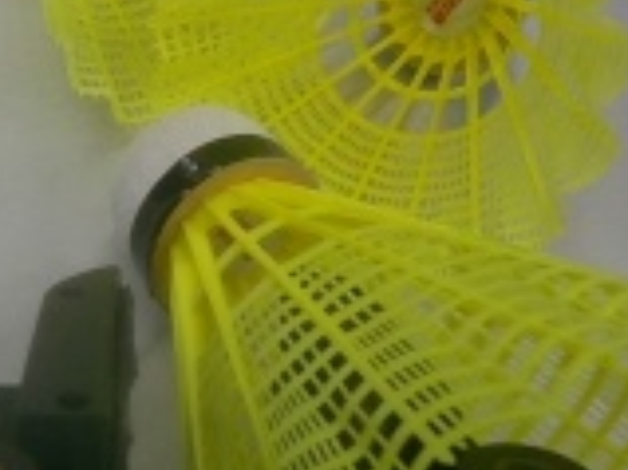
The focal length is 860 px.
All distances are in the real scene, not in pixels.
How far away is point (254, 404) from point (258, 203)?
2.2 centimetres

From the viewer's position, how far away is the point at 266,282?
0.09 metres

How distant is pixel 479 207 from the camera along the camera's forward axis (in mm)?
142

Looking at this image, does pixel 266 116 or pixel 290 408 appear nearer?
pixel 290 408

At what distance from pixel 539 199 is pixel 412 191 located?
0.02 metres

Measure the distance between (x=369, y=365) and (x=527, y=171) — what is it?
7.0cm

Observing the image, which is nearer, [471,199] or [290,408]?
[290,408]

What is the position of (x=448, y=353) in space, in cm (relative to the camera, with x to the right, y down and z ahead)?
(1.1, 1.0, 7.9)

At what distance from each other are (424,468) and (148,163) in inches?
1.77

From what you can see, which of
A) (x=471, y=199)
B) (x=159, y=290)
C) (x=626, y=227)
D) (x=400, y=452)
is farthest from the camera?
(x=626, y=227)

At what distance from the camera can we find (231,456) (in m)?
0.08

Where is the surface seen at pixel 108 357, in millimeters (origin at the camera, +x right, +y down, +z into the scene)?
(-20, 12, 81)

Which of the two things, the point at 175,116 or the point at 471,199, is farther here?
the point at 471,199

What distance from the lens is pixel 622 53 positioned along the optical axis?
0.11 meters

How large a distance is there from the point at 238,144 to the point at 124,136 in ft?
0.19

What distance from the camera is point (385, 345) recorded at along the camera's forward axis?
0.261 ft

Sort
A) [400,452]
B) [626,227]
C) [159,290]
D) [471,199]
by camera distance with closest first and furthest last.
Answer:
[400,452]
[159,290]
[471,199]
[626,227]

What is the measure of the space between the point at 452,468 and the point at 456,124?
9.5 cm

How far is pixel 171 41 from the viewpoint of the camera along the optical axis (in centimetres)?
13.4

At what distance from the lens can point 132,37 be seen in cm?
14.5

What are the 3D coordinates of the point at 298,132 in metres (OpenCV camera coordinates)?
(-0.003, -0.018, 0.153)

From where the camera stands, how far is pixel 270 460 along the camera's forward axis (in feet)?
0.26

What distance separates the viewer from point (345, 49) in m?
0.16
